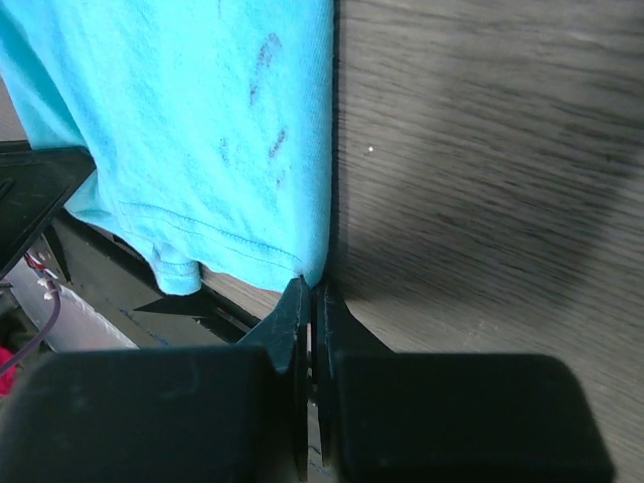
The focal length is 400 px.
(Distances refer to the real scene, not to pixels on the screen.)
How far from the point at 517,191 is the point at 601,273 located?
0.085 ft

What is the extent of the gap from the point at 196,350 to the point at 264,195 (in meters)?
0.11

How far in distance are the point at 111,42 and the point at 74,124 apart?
6.7 cm

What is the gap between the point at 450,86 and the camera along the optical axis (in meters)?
0.09

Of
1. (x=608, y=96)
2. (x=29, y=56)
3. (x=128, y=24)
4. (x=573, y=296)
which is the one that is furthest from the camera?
(x=29, y=56)

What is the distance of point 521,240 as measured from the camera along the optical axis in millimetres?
96

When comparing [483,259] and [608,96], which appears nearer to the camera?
[608,96]

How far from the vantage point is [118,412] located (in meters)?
0.03

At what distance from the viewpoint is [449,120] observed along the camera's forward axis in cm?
9.2

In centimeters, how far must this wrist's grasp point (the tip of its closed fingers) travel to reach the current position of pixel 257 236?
3.0

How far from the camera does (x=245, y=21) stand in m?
0.11

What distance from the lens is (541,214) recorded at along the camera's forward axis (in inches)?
3.54

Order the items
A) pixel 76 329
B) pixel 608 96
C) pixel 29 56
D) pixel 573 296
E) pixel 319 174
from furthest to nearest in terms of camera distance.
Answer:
pixel 76 329, pixel 29 56, pixel 319 174, pixel 573 296, pixel 608 96

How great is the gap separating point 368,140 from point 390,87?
0.053ft

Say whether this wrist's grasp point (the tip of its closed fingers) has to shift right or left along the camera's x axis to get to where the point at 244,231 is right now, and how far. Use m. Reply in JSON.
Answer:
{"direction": "left", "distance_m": 0.029}

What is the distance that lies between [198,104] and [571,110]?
11.4cm

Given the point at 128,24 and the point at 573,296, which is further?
the point at 128,24

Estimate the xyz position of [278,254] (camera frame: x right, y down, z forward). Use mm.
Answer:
(-17, 5, 148)

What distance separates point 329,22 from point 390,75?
20 mm

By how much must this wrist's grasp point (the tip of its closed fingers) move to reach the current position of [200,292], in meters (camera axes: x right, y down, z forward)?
(-0.069, 0.012, 0.081)

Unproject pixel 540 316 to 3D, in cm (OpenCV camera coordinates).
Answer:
(5.7, 2.0, 10.3)

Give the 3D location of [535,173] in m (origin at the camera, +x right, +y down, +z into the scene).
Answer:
(0.047, -0.015, 0.086)

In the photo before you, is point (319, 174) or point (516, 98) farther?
point (319, 174)

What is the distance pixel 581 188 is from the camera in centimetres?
8.2

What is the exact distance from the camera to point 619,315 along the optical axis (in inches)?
3.56

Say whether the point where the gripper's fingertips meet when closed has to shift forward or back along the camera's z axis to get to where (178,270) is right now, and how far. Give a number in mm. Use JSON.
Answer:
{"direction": "forward", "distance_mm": 64}

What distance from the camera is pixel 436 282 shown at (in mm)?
119
